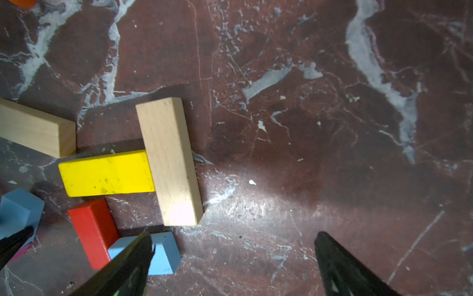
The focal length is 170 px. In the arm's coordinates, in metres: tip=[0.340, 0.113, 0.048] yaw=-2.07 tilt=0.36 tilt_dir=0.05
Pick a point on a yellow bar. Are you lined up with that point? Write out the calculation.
Yellow bar: pixel (119, 173)
Going straight down, the gripper lands at: (242, 206)
Error right in the image ≈ -0.098 m
Error up in the image ≈ 0.023 m
Image right, in the arm's axes = (cos(yaw), sin(yaw)) = (cos(-2.07), sin(-2.07)) = (-0.479, -0.878)
Image up, in the arm's axes = (-sin(yaw), cos(yaw)) = (0.878, -0.479)
Move = error right × image right + error up × image up = -0.098 × (-0.479, -0.878) + 0.023 × (0.878, -0.479) = (0.067, 0.075) m
Target = tip + move = (0.340, 0.113) + (0.067, 0.075) = (0.407, 0.188) m
Distance to move = √(0.067² + 0.075²) = 0.101 m
Lined up (within 0.02 m)? 0.101 ≥ 0.02, so no
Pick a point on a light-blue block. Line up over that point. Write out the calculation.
Light-blue block: pixel (166, 258)
Going straight down, the gripper lands at: (242, 206)
Error right in the image ≈ -0.062 m
Error up in the image ≈ -0.044 m
Image right, in the arm's axes = (cos(yaw), sin(yaw)) = (cos(-2.07), sin(-2.07)) = (-0.479, -0.878)
Image up, in the arm's axes = (-sin(yaw), cos(yaw)) = (0.878, -0.479)
Move = error right × image right + error up × image up = -0.062 × (-0.479, -0.878) + (-0.044) × (0.878, -0.479) = (-0.009, 0.076) m
Target = tip + move = (0.340, 0.113) + (-0.009, 0.076) = (0.331, 0.189) m
Distance to move = √((-0.009)² + 0.076²) = 0.077 m
Lined up already (within 0.02 m)? 0.077 ≥ 0.02, so no
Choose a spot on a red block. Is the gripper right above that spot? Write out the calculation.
Red block: pixel (91, 217)
Going straight down, the gripper lands at: (242, 206)
Error right in the image ≈ -0.134 m
Error up in the image ≈ -0.019 m
Image right, in the arm's axes = (cos(yaw), sin(yaw)) = (cos(-2.07), sin(-2.07)) = (-0.479, -0.878)
Image up, in the arm's axes = (-sin(yaw), cos(yaw)) = (0.878, -0.479)
Move = error right × image right + error up × image up = -0.134 × (-0.479, -0.878) + (-0.019) × (0.878, -0.479) = (0.048, 0.127) m
Target = tip + move = (0.340, 0.113) + (0.048, 0.127) = (0.388, 0.240) m
Distance to move = √(0.048² + 0.127²) = 0.136 m
Lined up (within 0.02 m)? 0.136 ≥ 0.02, so no
